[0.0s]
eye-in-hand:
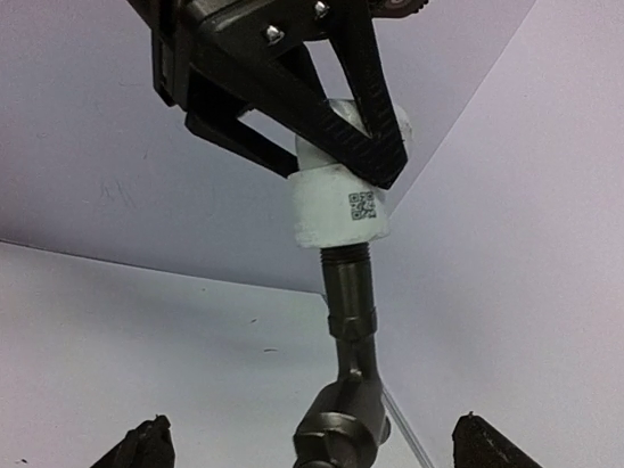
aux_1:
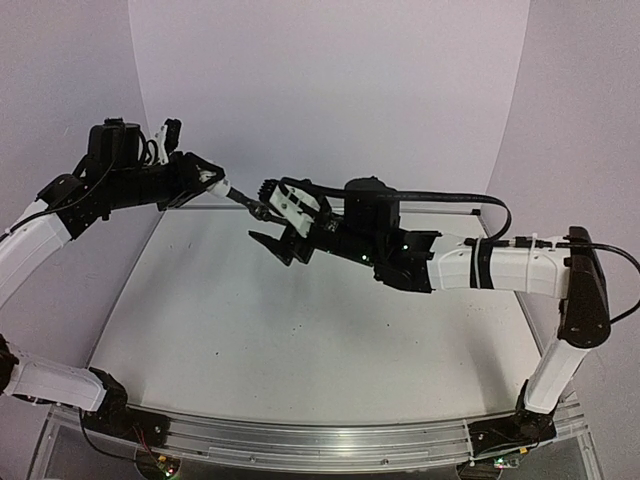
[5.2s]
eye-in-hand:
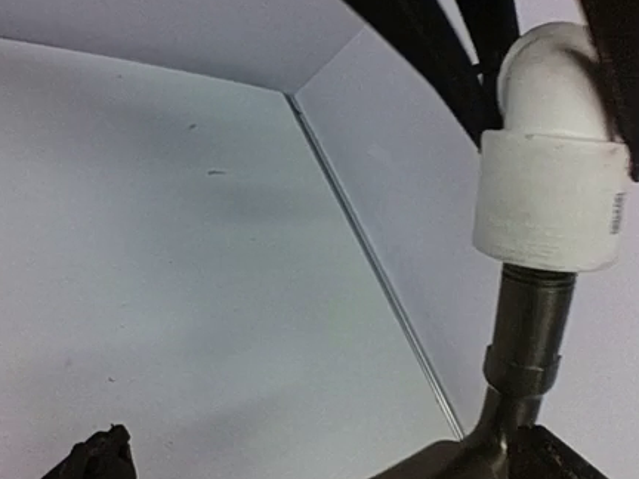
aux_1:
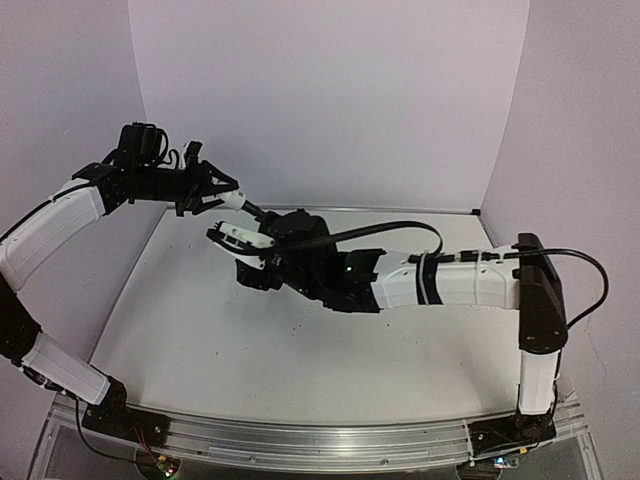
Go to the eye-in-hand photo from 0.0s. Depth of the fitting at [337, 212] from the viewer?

13.4 cm from the camera.

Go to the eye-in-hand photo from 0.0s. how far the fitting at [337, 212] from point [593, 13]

It comes to 70.0 cm.

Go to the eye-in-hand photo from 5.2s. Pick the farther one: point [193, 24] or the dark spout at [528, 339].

Point [193, 24], I'd say.

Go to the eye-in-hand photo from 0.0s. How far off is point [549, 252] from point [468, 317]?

About 17.2 cm, straight-line.

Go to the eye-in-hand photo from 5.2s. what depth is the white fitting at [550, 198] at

It's about 9.9 cm away.

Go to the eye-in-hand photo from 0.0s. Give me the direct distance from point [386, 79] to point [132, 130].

Best guess: 39.1 cm.

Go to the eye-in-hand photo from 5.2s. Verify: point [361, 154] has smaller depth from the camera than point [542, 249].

No.

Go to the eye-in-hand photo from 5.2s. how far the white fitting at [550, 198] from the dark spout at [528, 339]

It's about 3.5 cm.

